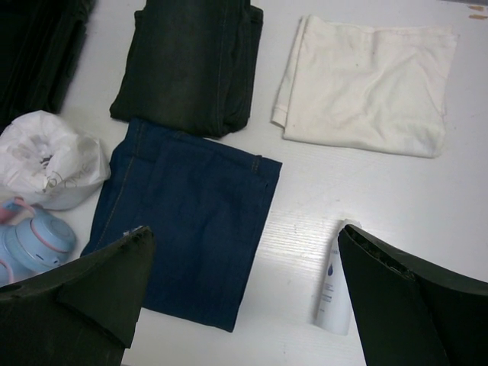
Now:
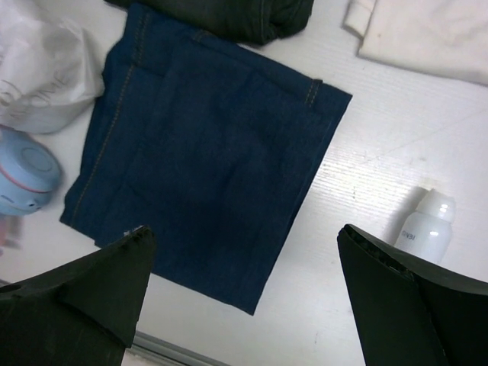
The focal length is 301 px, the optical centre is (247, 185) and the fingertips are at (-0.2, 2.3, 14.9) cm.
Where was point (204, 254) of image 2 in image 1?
[189, 286]
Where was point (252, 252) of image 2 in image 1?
[226, 279]
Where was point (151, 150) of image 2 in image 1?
[147, 213]
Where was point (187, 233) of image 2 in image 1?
[176, 271]
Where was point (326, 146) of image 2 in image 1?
[271, 198]
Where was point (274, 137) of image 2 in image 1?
[233, 194]
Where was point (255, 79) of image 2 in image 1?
[217, 159]
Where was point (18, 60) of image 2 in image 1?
[62, 158]
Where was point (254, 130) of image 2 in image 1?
[219, 191]
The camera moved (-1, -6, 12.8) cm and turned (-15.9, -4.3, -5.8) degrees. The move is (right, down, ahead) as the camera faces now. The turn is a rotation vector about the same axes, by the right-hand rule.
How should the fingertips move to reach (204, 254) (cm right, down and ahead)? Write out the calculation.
Match in image 1: (189, 286)
Lens distortion: small
Corrected for the turn = (189, 286) rotated by (15.9, 4.3, 5.8) degrees = (209, 194)
Parallax in y = 194 - 254 = -60 px
Pixels from centre = 194 - 185 = 9 px
Depth = (focal length * move down - pixels from centre * move ahead) / parallax = (301 * (-6) - 9 * 12.8) / (-60) = (-1806 - 115.2) / (-60) = -1921.2 / (-60) = 32.0 cm
Right of the camera = (x - centre x) * depth / focal length = (204 - 247) * 32.0 / 301 = -4.6 cm
Down from the camera = (y - centre y) * depth / focal length = (254 - 185) * 32.0 / 301 = 7.3 cm
From the fingertips = (right, down, depth) - fingertips = (-4.6, 7.3, 32.0) - (-0.2, 2.3, 14.9) = (-4.4, 5.0, 17.1) cm
Would the fingertips close on that exact spot? no
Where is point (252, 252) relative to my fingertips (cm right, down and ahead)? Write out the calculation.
Match in image 1: (226, 279)
Lens distortion: small
Corrected for the turn = (226, 279) rotated by (15.9, 4.3, 5.8) degrees = (244, 191)
Parallax in y = 191 - 252 = -61 px
Pixels from centre = 191 - 185 = 6 px
Depth = (focal length * move down - pixels from centre * move ahead) / parallax = (301 * (-6) - 6 * 12.8) / (-61) = (-1806 - 76.8) / (-61) = -1882.8 / (-61) = 30.9 cm
Right of the camera = (x - centre x) * depth / focal length = (252 - 247) * 30.9 / 301 = 0.5 cm
Down from the camera = (y - centre y) * depth / focal length = (252 - 185) * 30.9 / 301 = 6.9 cm
From the fingertips = (right, down, depth) - fingertips = (0.5, 6.9, 30.9) - (-0.2, 2.3, 14.9) = (0.7, 4.6, 16.0) cm
Would the fingertips close on that exact spot? no
